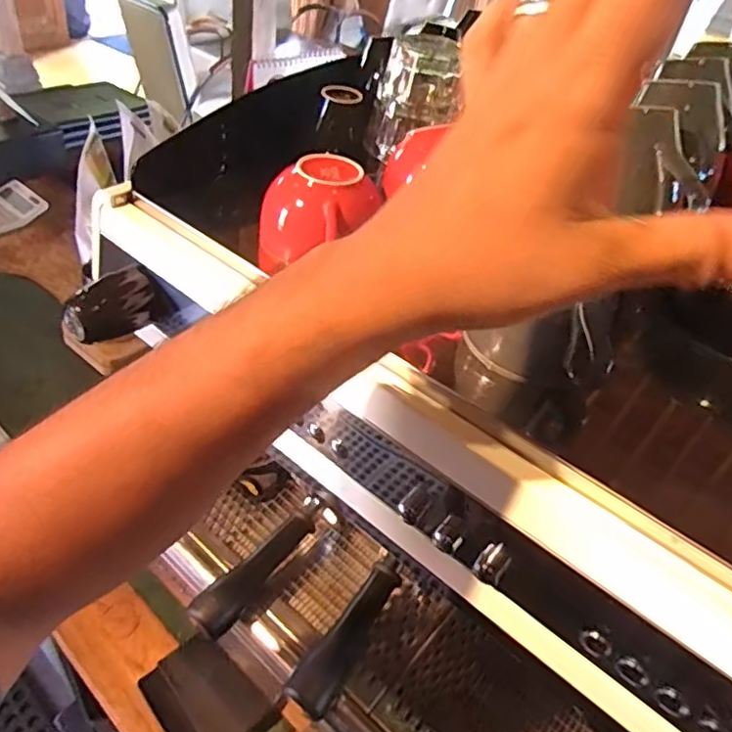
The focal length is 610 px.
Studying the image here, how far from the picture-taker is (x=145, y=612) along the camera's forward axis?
643mm

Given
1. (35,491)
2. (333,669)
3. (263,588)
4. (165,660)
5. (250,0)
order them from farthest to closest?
1. (250,0)
2. (165,660)
3. (263,588)
4. (333,669)
5. (35,491)

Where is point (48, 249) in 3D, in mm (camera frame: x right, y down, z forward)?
(-594, -219, 1084)

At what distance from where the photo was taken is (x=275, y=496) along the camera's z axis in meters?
0.625

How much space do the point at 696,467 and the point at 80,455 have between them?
47.4 cm

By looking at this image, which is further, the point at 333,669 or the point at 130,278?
the point at 333,669

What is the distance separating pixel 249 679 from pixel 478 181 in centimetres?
54.9

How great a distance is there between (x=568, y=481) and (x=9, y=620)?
25.6 centimetres

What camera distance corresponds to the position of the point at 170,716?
1.861 ft

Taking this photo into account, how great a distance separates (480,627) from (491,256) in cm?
45.8

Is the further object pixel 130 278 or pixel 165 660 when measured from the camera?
pixel 165 660

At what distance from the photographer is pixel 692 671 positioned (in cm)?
53.9

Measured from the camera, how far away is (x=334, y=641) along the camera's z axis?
499mm

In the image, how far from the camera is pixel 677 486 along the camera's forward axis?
0.526 metres

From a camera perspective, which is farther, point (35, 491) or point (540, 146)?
point (35, 491)

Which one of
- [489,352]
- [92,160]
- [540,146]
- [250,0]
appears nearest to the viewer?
[540,146]

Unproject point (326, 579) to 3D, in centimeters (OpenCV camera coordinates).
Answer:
(-4.0, 20.4, 59.3)

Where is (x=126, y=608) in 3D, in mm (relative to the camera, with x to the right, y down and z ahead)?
(-256, 257, 640)

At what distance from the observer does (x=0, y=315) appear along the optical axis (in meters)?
1.026

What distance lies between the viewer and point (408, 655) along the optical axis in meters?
0.535

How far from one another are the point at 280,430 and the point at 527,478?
122 mm

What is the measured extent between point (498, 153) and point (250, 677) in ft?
1.899

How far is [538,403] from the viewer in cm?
36.7
